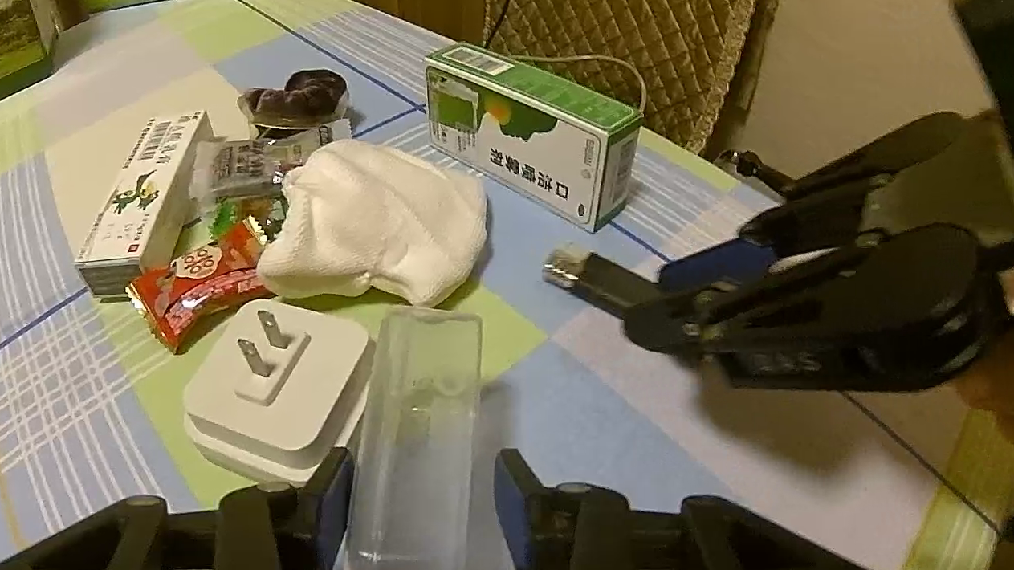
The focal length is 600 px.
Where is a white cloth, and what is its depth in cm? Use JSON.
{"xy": [374, 217], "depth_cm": 23.6}
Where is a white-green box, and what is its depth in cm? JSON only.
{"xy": [548, 137], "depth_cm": 26.5}
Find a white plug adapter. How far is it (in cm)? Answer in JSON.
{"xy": [276, 394], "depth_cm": 19.3}
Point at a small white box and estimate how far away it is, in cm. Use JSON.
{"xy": [133, 234], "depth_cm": 25.5}
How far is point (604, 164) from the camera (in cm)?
25.1
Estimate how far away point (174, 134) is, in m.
0.308
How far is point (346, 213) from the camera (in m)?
0.233
